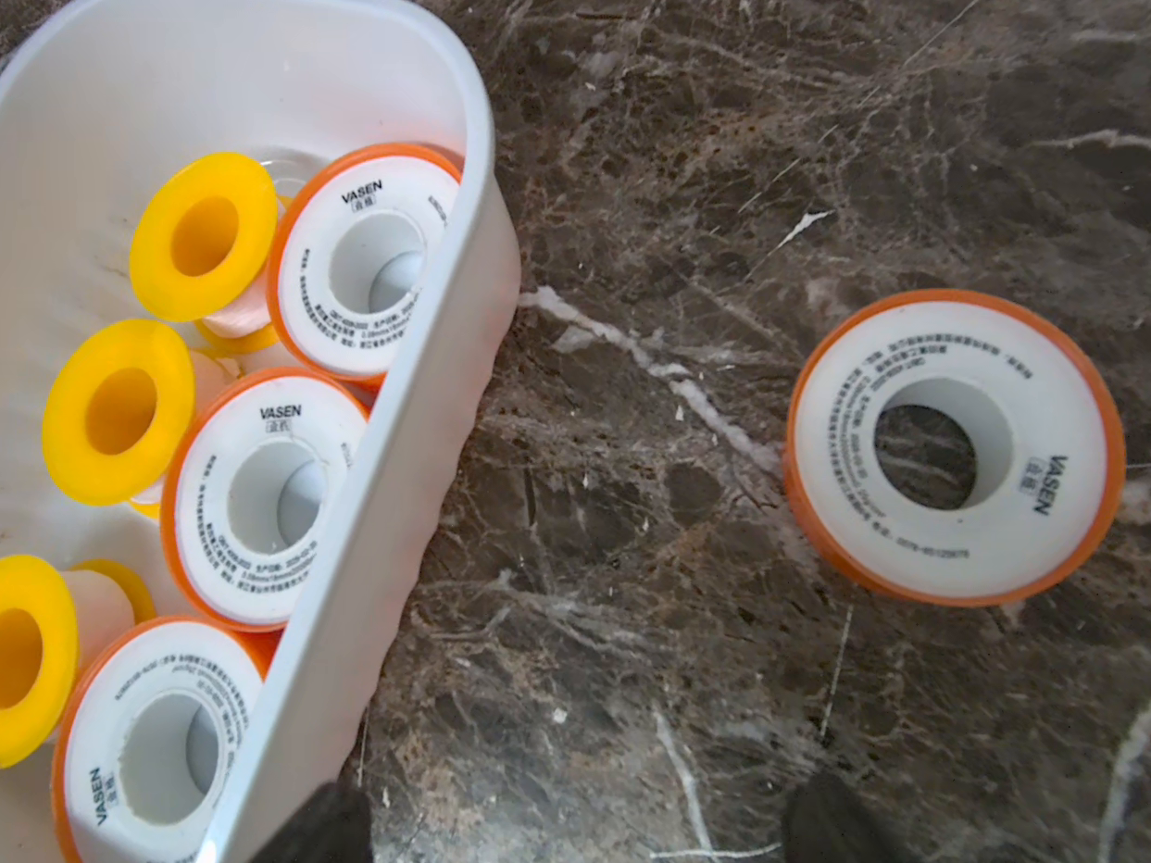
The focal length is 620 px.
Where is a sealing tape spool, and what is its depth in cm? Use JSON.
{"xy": [959, 353], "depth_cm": 15.3}
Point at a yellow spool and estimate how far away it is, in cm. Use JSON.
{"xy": [33, 619], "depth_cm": 19.6}
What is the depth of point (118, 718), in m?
0.176
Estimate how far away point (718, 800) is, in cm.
16.4
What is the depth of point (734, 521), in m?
0.178
